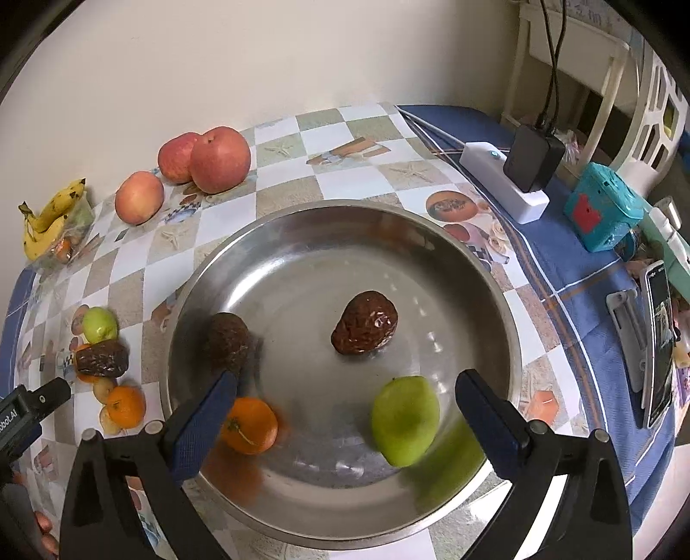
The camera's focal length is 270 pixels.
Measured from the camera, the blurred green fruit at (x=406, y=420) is 12.2 centimetres away.
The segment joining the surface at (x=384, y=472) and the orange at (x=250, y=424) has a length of 8.6 centimetres.
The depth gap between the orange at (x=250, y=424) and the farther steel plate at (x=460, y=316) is 4.5 centimetres.
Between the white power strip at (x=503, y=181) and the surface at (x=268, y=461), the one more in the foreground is the surface at (x=268, y=461).
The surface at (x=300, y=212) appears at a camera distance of 19.3 centimetres.
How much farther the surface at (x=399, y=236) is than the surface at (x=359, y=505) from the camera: 7.2 centimetres.
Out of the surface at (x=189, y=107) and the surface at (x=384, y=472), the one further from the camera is the surface at (x=189, y=107).
